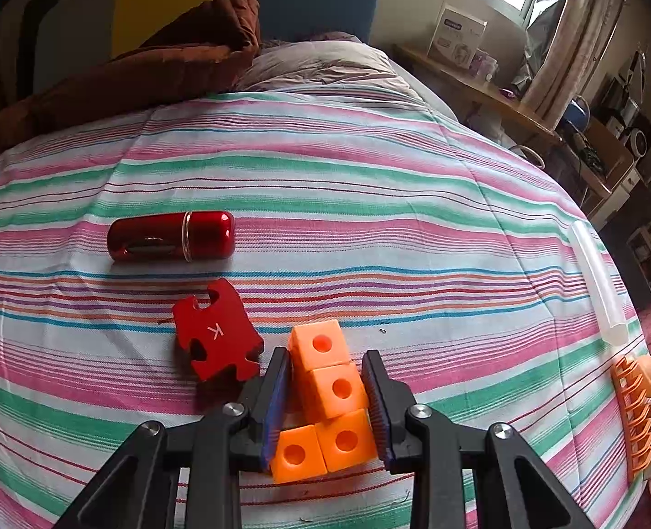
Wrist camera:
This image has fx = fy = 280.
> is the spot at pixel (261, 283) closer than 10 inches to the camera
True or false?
True.
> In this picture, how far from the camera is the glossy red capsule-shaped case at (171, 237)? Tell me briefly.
About 4.8 inches.
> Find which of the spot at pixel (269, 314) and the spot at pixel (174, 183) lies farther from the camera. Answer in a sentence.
The farther one is the spot at pixel (174, 183).
